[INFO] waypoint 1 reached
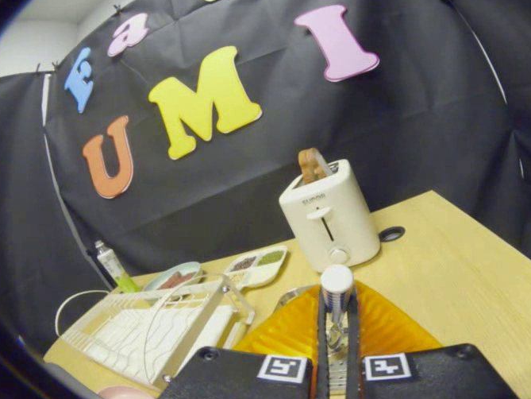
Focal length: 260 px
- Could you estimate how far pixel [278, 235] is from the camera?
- 29.2 inches
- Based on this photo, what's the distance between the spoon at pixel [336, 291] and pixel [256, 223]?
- 25.8 inches
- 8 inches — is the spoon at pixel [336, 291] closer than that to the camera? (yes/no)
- yes
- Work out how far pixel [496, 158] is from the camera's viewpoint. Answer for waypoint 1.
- 20.0 inches
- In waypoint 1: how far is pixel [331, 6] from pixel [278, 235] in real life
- 32.9 inches
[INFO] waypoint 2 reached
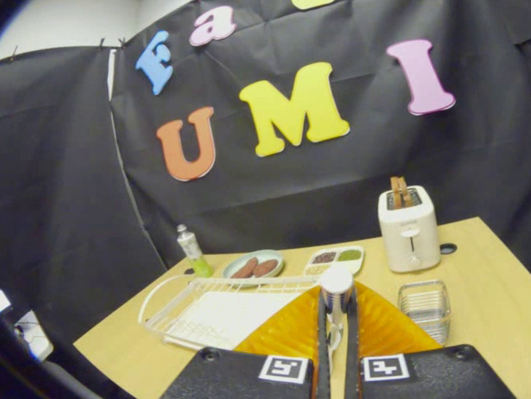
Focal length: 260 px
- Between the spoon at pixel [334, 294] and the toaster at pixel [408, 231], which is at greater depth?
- the toaster
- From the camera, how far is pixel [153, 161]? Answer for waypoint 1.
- 31.9 inches
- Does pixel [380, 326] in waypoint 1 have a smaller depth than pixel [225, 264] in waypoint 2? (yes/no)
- yes
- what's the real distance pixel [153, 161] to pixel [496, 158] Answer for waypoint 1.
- 43.1 inches
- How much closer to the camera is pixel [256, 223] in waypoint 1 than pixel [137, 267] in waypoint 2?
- 12.7 inches
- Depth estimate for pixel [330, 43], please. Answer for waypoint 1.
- 23.1 inches
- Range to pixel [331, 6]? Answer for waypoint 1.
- 21.8 inches
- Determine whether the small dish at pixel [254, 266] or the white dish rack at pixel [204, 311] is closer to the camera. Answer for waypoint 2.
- the white dish rack
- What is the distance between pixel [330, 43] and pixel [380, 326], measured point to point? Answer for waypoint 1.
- 30.3 inches
